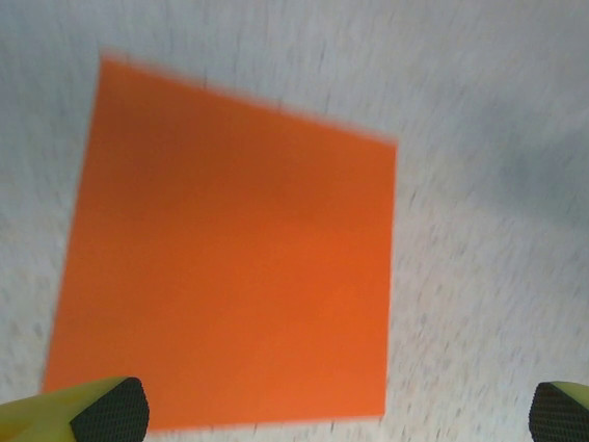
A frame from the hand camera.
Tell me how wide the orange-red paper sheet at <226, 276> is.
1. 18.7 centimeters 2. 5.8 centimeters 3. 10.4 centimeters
1.
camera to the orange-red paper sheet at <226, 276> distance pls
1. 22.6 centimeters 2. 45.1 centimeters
1.
